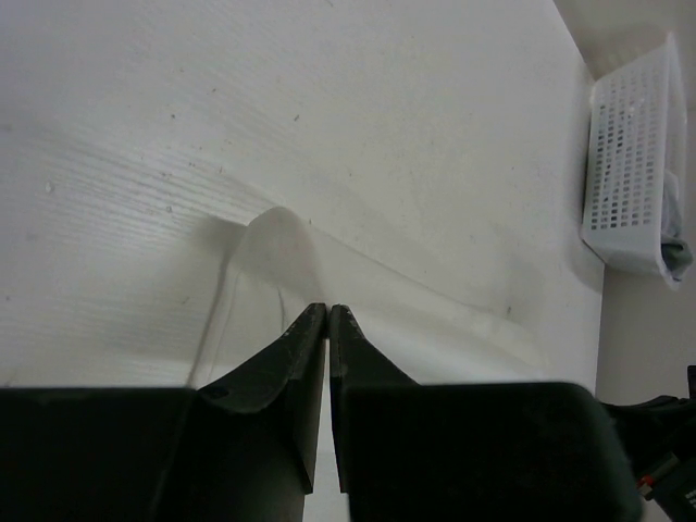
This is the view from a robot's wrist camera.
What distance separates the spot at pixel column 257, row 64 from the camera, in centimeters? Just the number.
24.0
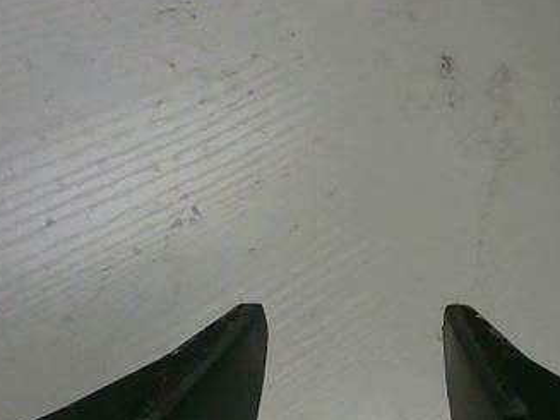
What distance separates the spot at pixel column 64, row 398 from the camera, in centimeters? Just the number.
19.7
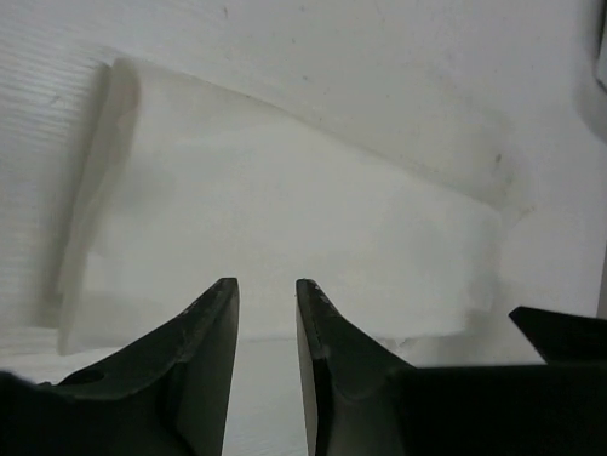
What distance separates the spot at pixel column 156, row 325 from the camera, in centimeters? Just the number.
21.4
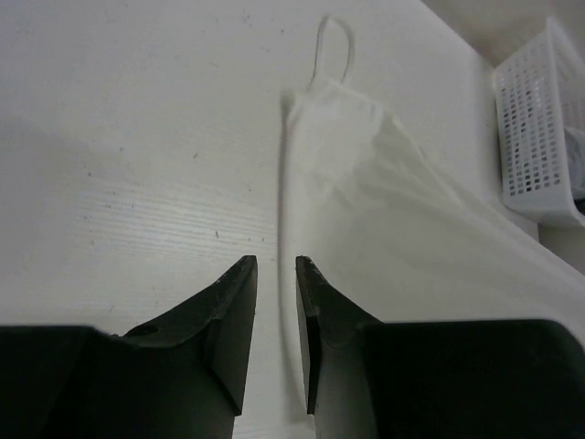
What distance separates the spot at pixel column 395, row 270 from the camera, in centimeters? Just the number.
41.1
